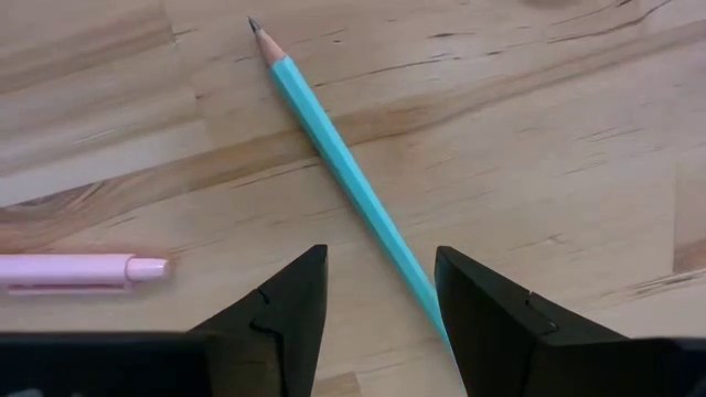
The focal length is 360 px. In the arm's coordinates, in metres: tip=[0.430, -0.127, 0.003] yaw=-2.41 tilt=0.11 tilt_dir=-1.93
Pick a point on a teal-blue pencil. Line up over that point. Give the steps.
Teal-blue pencil: at (332, 145)
Going straight down, the gripper lands at: (383, 251)
Offset right in the image ≈ -0.016 m
Offset up in the image ≈ 0.036 m
Image right, in the arm's axes = (cos(yaw), sin(yaw)) = (cos(-2.41), sin(-2.41)) = (-0.744, -0.668)
Image up, in the arm's axes = (-sin(yaw), cos(yaw)) = (0.668, -0.744)
Move = offset right × image right + offset up × image up = -0.016 × (-0.744, -0.668) + 0.036 × (0.668, -0.744) = (0.036, -0.016) m
Target = tip + move = (0.430, -0.127) + (0.036, -0.016) = (0.466, -0.143) m
Distance to move = √(0.036² + (-0.016)²) = 0.039 m
Lined up before moving (within 0.02 m)? 0.039 ≥ 0.02, so no
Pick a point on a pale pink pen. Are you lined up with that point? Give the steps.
Pale pink pen: at (77, 270)
Going straight down, the gripper lands at: (383, 251)
Offset right in the image ≈ -0.096 m
Offset up in the image ≈ -0.002 m
Image right, in the arm's axes = (cos(yaw), sin(yaw)) = (cos(-2.41), sin(-2.41)) = (-0.744, -0.668)
Image up, in the arm's axes = (-sin(yaw), cos(yaw)) = (0.668, -0.744)
Move = offset right × image right + offset up × image up = -0.096 × (-0.744, -0.668) + (-0.002) × (0.668, -0.744) = (0.070, 0.066) m
Target = tip + move = (0.430, -0.127) + (0.070, 0.066) = (0.500, -0.061) m
Distance to move = √(0.070² + 0.066²) = 0.096 m
Lined up (within 0.02 m)? 0.096 ≥ 0.02, so no
